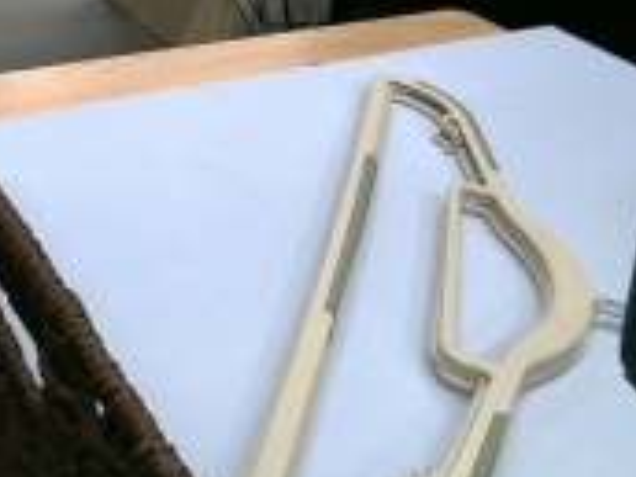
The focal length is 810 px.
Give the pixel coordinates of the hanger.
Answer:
[360, 338]

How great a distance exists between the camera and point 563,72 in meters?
0.698

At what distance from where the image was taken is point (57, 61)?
182.9 centimetres

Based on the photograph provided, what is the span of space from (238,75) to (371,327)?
0.979 feet

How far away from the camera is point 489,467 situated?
335 millimetres

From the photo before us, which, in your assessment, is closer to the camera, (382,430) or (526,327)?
(382,430)

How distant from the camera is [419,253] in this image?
1.470ft

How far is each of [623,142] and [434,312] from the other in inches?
10.72

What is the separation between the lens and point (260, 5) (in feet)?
6.554

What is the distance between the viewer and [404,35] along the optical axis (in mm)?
753

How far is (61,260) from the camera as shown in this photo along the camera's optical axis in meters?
0.374

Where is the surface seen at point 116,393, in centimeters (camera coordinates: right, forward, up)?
(-4.1, 16.3, -3.2)

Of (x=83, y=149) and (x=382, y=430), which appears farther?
(x=83, y=149)

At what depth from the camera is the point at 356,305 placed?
400mm

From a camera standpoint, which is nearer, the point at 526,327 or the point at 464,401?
the point at 464,401

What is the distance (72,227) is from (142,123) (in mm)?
120

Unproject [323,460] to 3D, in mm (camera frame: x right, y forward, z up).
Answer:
(0, 320, -84)

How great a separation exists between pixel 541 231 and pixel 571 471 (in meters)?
0.159
